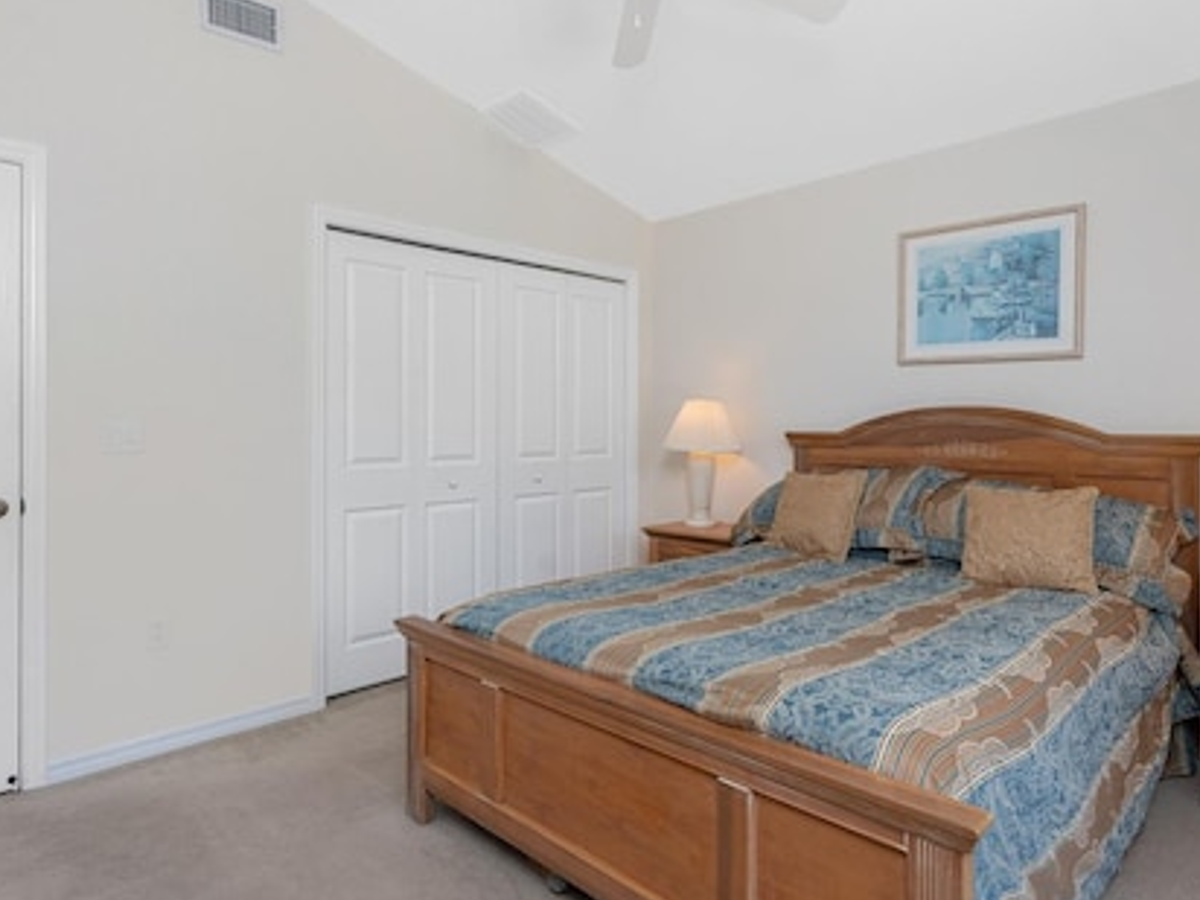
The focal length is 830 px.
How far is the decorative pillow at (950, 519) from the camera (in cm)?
320.6
